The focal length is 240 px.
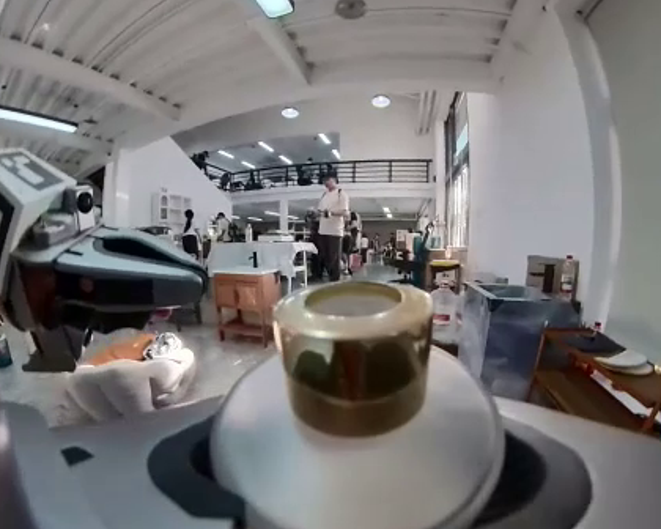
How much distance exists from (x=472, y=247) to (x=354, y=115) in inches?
206.83

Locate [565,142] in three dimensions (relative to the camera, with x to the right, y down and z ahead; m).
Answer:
(1.369, -0.760, 0.928)

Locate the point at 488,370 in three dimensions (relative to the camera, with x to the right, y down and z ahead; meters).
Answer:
(0.794, 0.543, 0.982)

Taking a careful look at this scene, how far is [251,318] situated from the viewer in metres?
2.74

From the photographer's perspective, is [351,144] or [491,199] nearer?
[491,199]

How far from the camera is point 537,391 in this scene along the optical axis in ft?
2.91

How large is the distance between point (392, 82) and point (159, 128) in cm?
325.1

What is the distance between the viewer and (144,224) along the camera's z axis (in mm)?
4629

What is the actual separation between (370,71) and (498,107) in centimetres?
138.0

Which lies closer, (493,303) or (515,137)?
(493,303)

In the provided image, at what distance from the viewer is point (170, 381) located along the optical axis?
4.229 ft

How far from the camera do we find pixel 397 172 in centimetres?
616.6

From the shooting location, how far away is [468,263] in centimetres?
322.3

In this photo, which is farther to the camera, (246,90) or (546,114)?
(246,90)

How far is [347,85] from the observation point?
7.055ft

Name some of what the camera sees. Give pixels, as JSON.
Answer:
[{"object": "gold cap", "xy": [353, 345]}]

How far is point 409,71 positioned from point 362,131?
15.074 feet

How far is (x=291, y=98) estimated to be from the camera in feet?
7.86
